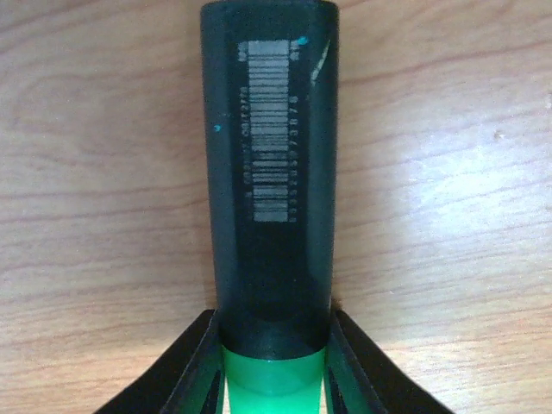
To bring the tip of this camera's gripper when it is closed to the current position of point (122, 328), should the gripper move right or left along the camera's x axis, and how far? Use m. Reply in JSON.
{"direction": "left", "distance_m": 0.046}

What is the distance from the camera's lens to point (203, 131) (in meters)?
0.074

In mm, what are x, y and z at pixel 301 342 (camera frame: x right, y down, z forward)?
(7, 31, 78)

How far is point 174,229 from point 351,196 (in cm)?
4.4

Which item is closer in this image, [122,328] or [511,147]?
[511,147]

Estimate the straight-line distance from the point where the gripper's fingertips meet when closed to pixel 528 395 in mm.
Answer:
82

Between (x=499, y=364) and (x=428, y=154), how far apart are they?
0.071 meters

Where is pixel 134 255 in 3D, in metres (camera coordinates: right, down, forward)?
(-0.037, 0.012, 0.089)

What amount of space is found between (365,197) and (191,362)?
5.2 cm

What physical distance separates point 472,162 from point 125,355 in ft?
0.366

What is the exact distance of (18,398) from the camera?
0.385ft

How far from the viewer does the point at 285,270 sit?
71 mm

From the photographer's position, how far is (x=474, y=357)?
9.8cm

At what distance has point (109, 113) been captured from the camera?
0.074m

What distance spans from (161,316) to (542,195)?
0.102m

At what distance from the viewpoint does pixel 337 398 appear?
8.3cm

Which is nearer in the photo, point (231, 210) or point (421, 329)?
point (231, 210)

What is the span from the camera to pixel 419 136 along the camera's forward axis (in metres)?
0.072

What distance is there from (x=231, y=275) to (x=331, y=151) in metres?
0.034

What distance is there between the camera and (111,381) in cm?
11.1

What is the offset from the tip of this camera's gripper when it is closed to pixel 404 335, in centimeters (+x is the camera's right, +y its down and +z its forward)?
(3.7, 0.2, 0.1)

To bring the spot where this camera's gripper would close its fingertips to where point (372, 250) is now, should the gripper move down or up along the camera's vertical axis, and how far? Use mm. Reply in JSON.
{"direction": "up", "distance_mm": 24}

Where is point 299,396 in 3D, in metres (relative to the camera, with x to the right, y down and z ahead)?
(0.007, 0.046, 0.083)

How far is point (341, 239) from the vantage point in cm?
8.4
